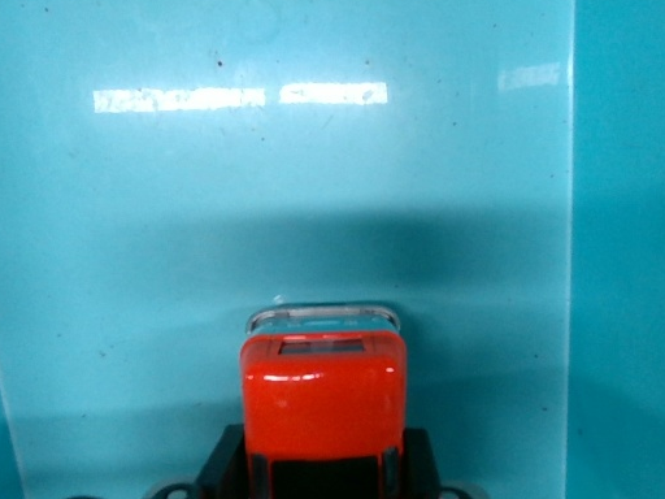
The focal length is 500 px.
**Question:** What's the depth to pixel (360, 371)? Reply in plain English.
**Answer:** Around 13 cm.

**Question:** Camera-to-pixel (318, 21) range? Reply in plain English.
**Answer:** Looks like 17 cm.

**Question:** What is the distance between the camera and pixel (73, 358)? Reply in plain English.
**Answer:** I'd estimate 18 cm.

**Question:** Give the depth of pixel (57, 60) relative to the camera. Reply in plain English.
**Answer:** Roughly 17 cm from the viewpoint.

**Question:** Quick sanity check: pixel (113, 389) more than 40 cm out from the camera?
**Answer:** No.

**Question:** At what distance from the camera does pixel (464, 160) appear? Reply in plain English.
**Answer:** About 18 cm.

**Question:** Is pixel (339, 40) more distant from the camera than 9 cm?
**Answer:** Yes.

